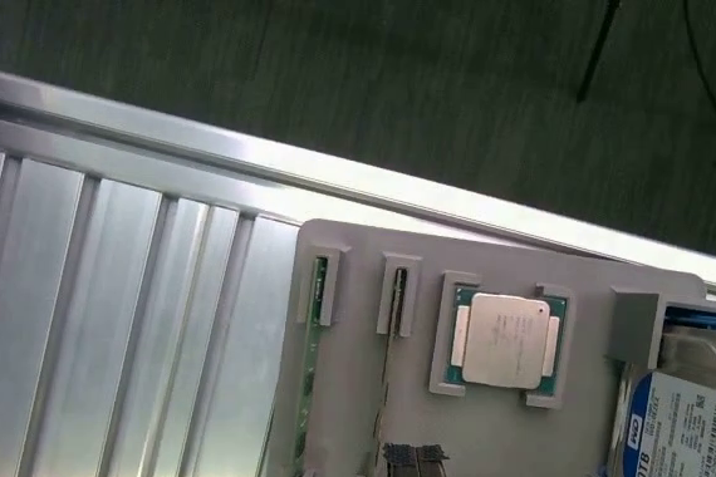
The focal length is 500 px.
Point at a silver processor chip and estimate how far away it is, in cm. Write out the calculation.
Pixel: (505, 342)
Edge pixels: (500, 385), (511, 297)
Size in the image = √((511 - 500)² + (385 - 297)²) = 89 px
Real size ≈ 4.2 cm
Depth = focal length × real size / size in the image = 500 × 4.2 / 89 = 23.6 cm
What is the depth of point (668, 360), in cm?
20.8
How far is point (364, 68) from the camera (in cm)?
108.0
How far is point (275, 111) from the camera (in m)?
1.07
